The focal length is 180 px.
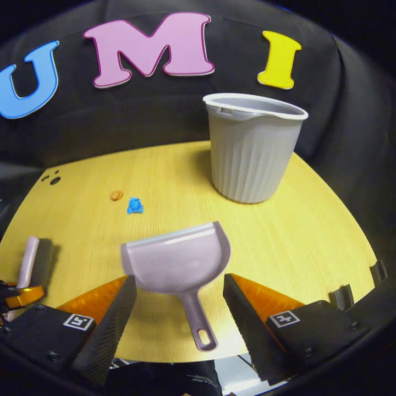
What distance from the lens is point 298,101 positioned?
0.512 m

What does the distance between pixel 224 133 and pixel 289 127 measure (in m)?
0.121

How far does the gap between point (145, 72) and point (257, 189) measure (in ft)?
1.569

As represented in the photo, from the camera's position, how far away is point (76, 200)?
1.408 feet

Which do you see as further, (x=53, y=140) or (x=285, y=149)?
(x=53, y=140)

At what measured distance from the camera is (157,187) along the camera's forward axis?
47.8 cm

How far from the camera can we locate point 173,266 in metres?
0.297

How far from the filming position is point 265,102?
35.7cm

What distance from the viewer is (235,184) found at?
1.253 ft

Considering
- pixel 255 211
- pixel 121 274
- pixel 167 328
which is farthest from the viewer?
pixel 255 211

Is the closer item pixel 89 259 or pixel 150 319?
pixel 150 319

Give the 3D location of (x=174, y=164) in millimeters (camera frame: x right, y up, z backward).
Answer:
(-75, 124, -565)

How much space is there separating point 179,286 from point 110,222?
9.46 inches

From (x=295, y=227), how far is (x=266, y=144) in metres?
0.225

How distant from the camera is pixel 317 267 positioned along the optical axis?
281mm

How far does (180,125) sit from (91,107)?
0.322 metres

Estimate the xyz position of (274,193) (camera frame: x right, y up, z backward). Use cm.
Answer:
(19.6, 1.4, -42.2)

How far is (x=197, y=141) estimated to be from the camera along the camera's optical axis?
0.659 m

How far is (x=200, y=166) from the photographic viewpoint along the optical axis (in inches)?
21.92

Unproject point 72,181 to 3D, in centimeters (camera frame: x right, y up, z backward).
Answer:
(-42.8, 6.7, -48.8)

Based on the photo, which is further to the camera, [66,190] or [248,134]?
[66,190]

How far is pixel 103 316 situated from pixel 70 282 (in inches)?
11.63

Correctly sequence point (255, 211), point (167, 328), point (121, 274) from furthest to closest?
point (255, 211) > point (121, 274) > point (167, 328)
